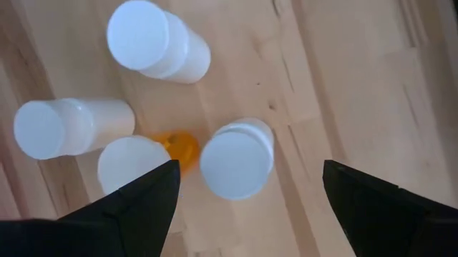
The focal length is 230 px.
Pushing it toward the image centre, which direction does the pale pill bottle at (67, 126) go: right or left?
a) left
b) right
b)
Is the pale pill bottle at (67, 126) closer to the left or right edge of the photo?
a) right
b) left
b)
